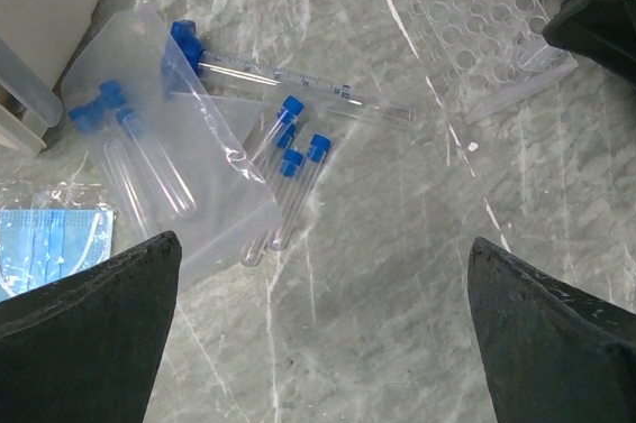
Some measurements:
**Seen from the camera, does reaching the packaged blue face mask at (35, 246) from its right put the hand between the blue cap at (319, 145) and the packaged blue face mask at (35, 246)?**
yes

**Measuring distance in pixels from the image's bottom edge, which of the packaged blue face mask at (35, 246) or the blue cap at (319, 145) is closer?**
the packaged blue face mask

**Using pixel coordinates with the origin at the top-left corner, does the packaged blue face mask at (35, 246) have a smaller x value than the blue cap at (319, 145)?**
yes

